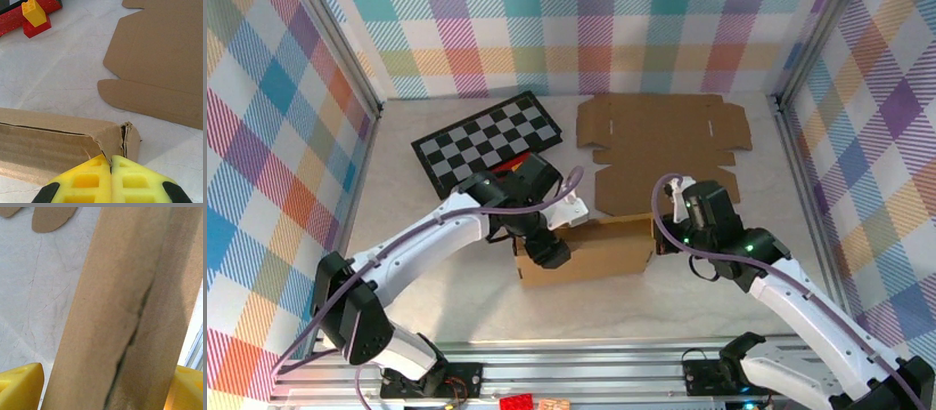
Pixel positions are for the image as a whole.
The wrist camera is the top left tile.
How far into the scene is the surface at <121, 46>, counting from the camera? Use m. 0.319 m
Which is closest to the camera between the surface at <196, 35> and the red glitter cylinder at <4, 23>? the surface at <196, 35>
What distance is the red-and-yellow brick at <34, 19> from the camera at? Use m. 0.368 m
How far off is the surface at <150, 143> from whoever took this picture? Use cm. 25.5 cm
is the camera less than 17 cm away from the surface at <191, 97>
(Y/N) N
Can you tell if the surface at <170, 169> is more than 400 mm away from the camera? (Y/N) N
